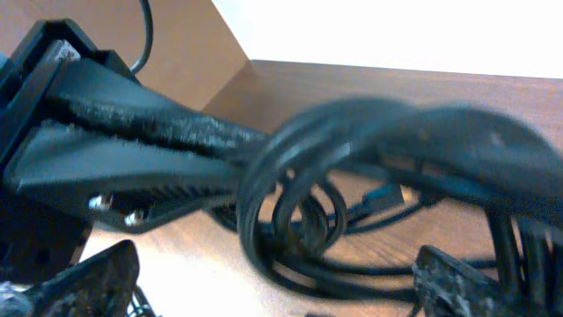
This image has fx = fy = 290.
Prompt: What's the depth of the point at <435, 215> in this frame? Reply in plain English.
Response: About 16.9 inches from the camera.

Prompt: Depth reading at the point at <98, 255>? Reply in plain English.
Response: 3.1 inches.

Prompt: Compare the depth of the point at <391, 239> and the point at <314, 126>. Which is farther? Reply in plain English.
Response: The point at <391, 239> sits farther back.

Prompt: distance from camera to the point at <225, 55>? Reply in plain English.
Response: Roughly 40.4 inches.

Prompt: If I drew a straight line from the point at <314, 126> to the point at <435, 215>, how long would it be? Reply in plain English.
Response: Around 17.2 inches.

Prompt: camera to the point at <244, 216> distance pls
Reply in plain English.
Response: 3.4 inches.

